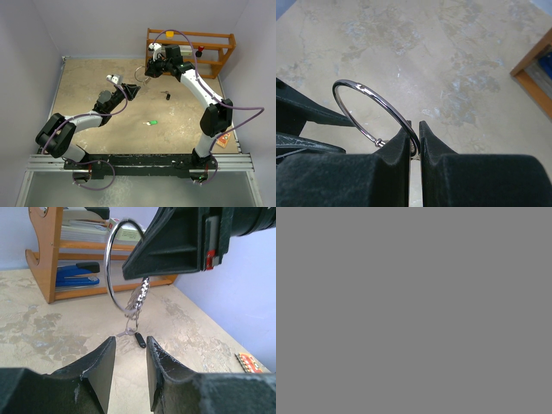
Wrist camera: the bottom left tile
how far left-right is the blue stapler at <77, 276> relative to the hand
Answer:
left: 16.6 centimeters
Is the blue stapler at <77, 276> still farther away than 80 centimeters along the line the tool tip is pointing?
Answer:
no
